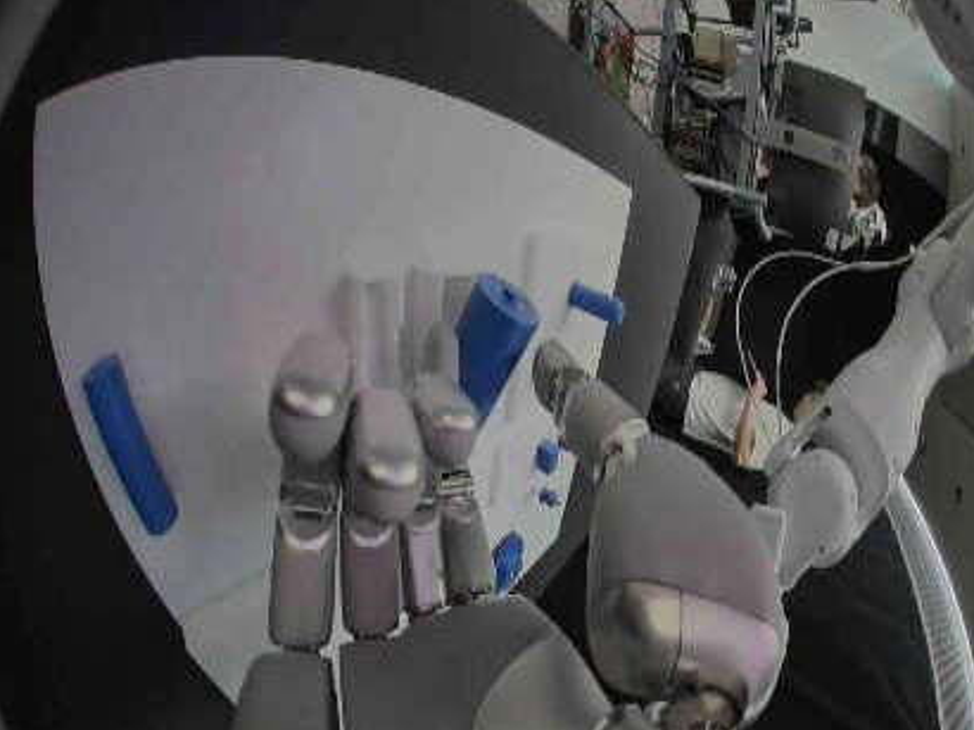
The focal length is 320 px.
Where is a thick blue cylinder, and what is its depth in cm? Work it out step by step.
Pixel: (497, 334)
Edges: (454, 328), (518, 360)
Apparent size = √((518 - 454)² + (360 - 328)²) = 72 px
Actual size ≈ 3.2 cm
Distance from the camera = focal length · actual size / apparent size = 320 · 3.2 / 72 = 14.2 cm
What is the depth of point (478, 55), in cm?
11.4
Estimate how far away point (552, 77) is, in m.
0.15
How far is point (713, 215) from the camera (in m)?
1.03
